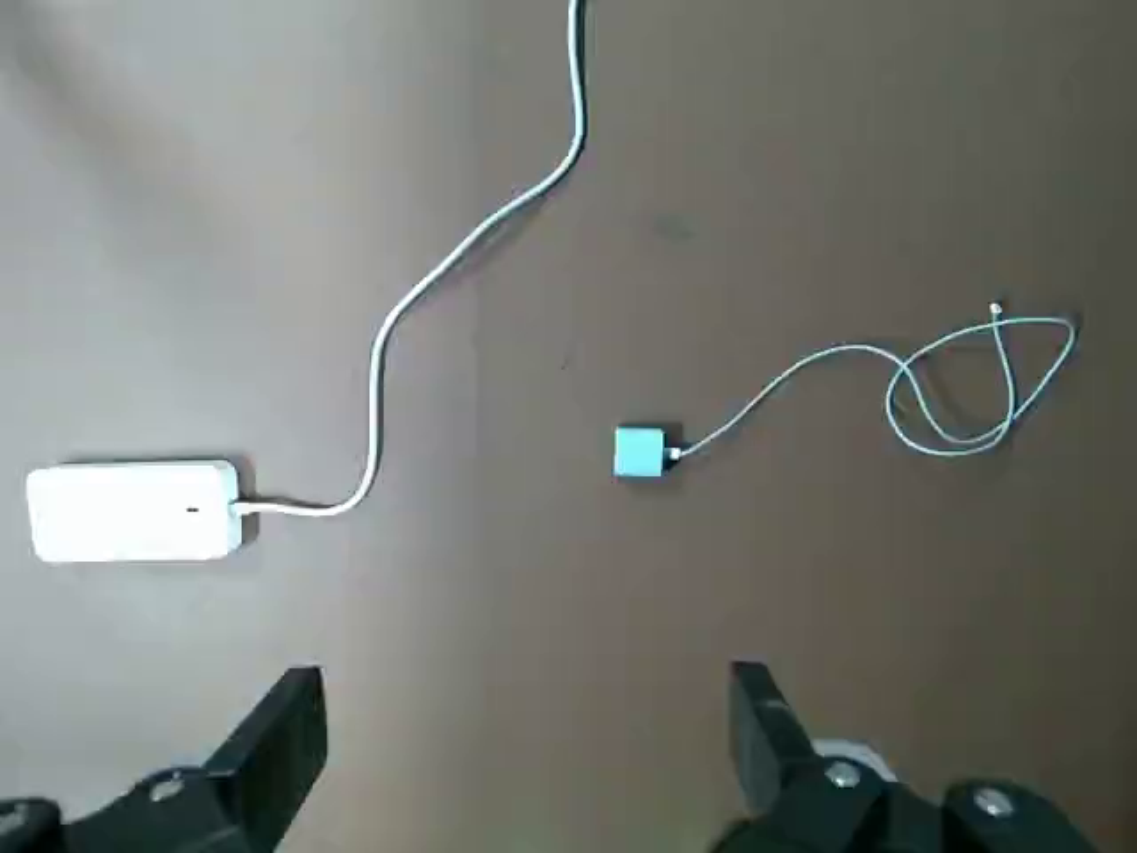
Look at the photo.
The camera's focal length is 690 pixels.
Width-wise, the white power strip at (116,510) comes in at 89 mm.
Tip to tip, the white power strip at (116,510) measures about 188 mm.
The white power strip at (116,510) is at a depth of 623 mm.
